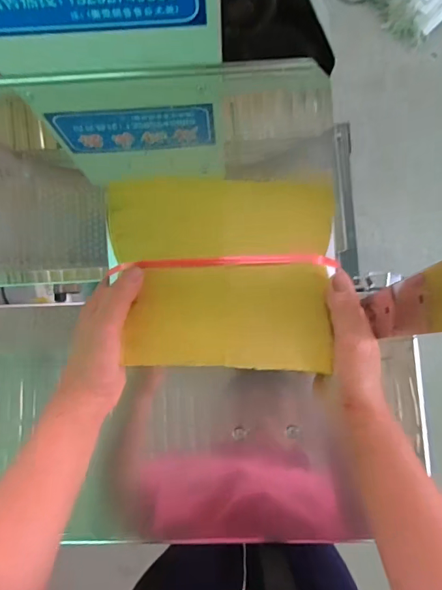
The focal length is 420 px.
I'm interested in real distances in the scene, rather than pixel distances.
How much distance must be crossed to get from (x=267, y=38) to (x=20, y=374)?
1.981 feet

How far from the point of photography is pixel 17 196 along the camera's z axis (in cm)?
100.1

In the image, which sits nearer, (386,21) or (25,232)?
(25,232)

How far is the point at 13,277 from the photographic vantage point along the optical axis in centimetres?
94.3

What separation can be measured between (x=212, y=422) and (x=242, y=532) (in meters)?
0.227

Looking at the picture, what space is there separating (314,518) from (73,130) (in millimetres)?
629

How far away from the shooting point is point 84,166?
716 mm

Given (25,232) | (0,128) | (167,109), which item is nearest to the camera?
(167,109)

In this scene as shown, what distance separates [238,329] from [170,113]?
398 mm

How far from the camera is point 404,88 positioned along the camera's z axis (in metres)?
1.252

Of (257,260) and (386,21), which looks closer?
(257,260)

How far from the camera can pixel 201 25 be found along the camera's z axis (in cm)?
44.1

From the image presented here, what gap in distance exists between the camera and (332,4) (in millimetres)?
1272

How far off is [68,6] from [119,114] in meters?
0.194

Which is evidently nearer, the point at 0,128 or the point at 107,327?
the point at 107,327

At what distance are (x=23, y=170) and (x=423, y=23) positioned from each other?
1199mm

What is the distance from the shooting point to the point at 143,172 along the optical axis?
0.739 m

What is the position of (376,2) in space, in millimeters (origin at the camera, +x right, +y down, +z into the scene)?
(476, -894, 1298)

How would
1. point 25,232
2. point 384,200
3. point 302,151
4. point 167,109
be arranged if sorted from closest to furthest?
point 302,151 < point 167,109 < point 25,232 < point 384,200

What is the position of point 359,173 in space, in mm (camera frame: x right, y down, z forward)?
(399, -348, 1220)

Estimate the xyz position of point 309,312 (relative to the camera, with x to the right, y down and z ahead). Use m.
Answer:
(0.073, 0.014, 0.349)

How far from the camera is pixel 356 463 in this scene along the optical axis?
34.0cm

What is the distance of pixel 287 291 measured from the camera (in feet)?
1.153
